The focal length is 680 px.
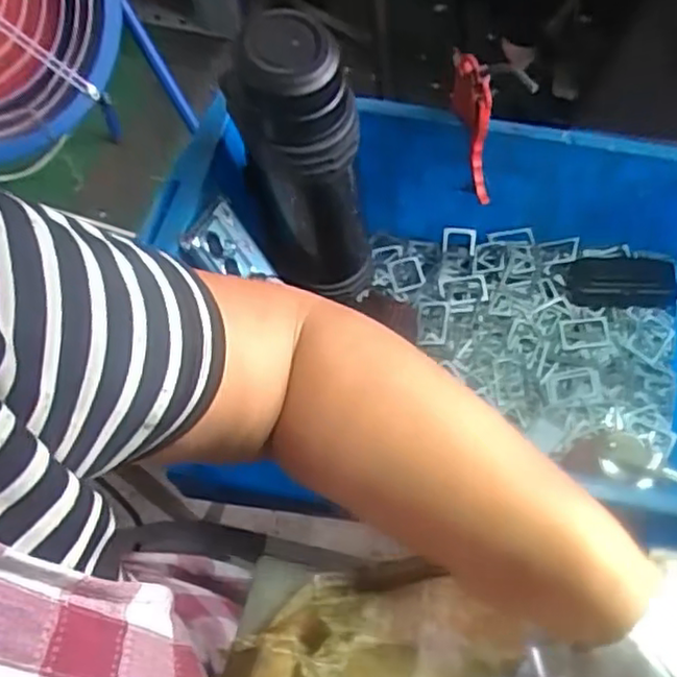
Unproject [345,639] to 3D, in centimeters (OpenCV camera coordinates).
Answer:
(0.5, 14.6, 31.5)

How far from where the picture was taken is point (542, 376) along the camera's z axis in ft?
2.12

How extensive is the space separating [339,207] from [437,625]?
1.275 feet

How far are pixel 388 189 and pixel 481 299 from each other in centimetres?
14.5

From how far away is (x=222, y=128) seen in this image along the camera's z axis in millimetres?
623

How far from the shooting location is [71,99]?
1.03 meters

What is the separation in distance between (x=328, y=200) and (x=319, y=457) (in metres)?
0.34

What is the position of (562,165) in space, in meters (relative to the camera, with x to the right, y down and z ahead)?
(0.215, -0.158, 0.631)

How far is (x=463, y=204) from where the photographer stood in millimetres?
696

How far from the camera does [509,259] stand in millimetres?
703

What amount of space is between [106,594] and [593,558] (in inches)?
6.75

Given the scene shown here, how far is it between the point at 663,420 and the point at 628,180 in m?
0.23

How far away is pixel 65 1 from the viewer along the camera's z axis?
1.01 m

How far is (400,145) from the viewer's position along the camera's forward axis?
66.1 cm

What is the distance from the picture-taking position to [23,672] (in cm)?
21.2

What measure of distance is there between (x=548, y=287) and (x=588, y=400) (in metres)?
0.13

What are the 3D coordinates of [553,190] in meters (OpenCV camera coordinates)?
(0.216, -0.142, 0.658)

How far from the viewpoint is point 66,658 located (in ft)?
0.73
